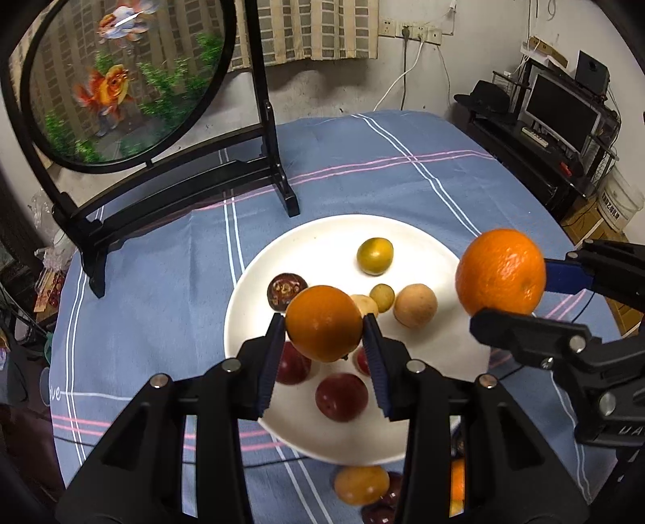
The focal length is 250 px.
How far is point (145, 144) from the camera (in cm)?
23.0
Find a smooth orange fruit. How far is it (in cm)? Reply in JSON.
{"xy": [502, 268], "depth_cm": 7.8}
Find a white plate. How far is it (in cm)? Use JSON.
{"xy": [319, 250], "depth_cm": 27.6}
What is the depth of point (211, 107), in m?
0.74
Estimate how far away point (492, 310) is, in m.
0.08
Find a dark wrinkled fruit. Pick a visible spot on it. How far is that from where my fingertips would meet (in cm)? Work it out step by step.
Where the fingertips would meet: at (321, 320), depth ≈ 13.1 cm
Dark wrinkled fruit: at (285, 286), depth ≈ 23.7 cm
Forward = object depth - fingertip depth = 23.7 - 13.1 = 10.6 cm
Right of the fingertips ≈ -3.5 cm
Down from the fingertips ≈ -0.5 cm
Straight-line distance = √(forward² + right² + down²) = √(10.6² + (-3.5)² + (-0.5)²) = 11.2 cm
